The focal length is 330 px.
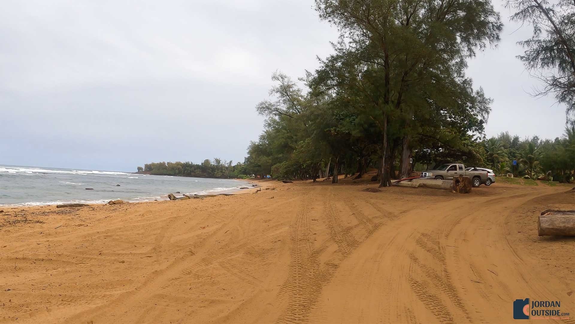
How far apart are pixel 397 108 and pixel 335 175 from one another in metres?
10.7

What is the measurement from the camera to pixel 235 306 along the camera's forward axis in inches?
153

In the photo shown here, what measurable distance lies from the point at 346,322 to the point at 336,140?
889 inches

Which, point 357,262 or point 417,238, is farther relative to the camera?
point 417,238

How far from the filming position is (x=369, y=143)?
26.9m

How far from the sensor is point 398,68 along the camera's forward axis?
17.8 m

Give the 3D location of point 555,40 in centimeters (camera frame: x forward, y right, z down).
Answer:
(1488, 1213, -549)

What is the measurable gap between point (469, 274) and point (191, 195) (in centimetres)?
1693

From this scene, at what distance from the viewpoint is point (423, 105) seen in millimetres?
18031

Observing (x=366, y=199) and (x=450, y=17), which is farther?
(x=450, y=17)

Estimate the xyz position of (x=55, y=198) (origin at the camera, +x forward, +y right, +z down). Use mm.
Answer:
(17047, -12035, 1906)

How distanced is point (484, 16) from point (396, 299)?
19936 mm

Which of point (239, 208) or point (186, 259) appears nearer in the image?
point (186, 259)

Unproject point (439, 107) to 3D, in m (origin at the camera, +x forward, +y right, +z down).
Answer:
(21.69, 10.05, -3.57)

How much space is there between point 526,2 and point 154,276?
18522 millimetres

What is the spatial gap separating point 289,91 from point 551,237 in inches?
1376

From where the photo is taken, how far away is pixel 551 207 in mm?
9352

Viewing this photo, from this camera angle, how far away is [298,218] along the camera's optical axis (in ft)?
28.9

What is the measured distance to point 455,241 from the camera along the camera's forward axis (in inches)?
248

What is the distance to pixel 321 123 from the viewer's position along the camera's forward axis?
24.9 m

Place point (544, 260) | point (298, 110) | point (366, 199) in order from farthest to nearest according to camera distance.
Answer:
point (298, 110) → point (366, 199) → point (544, 260)

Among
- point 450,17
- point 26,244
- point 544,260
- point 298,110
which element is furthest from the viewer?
point 298,110

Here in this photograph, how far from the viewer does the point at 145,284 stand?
14.9 feet
